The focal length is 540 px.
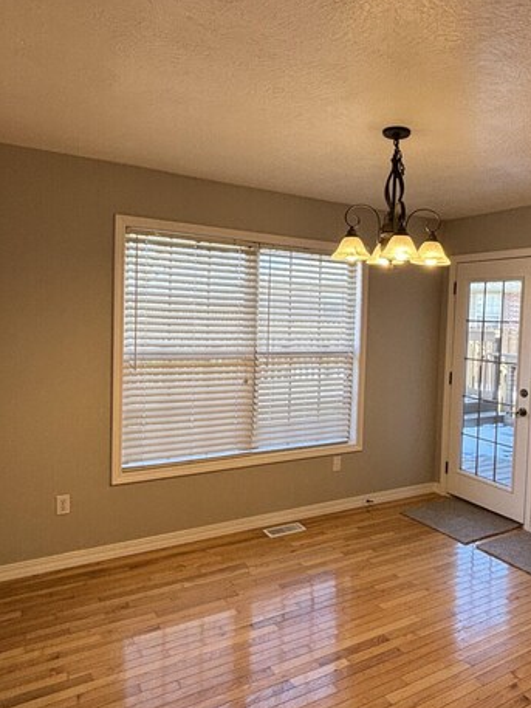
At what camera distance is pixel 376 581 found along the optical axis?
3280 mm

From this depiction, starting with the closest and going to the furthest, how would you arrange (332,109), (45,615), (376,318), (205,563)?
(332,109) → (45,615) → (205,563) → (376,318)

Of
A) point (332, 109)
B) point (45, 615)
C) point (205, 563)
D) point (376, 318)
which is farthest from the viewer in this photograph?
point (376, 318)

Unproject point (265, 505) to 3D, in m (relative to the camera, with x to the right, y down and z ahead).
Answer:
(0.03, 1.15, 4.19)

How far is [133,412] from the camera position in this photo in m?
3.77

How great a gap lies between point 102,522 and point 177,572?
1.94 ft

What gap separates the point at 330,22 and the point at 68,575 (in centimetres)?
328

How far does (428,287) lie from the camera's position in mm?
4709

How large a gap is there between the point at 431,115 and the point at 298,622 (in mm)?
2603

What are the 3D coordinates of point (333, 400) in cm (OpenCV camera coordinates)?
(59, 38, 447)

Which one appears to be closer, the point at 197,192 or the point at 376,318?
the point at 197,192

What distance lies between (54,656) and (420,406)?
3.29 meters

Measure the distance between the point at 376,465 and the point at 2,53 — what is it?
3768 millimetres

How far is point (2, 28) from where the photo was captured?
1.96m

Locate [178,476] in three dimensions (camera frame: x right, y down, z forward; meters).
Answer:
(-0.56, 0.84, 3.88)

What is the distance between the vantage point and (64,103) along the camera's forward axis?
103 inches

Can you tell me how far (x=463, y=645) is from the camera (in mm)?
2605

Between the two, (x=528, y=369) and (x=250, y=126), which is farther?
(x=528, y=369)

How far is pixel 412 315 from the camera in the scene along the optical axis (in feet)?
15.3

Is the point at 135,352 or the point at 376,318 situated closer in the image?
the point at 135,352

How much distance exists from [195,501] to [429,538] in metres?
1.72

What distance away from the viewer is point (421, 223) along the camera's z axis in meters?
4.67

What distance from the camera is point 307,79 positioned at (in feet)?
6.93
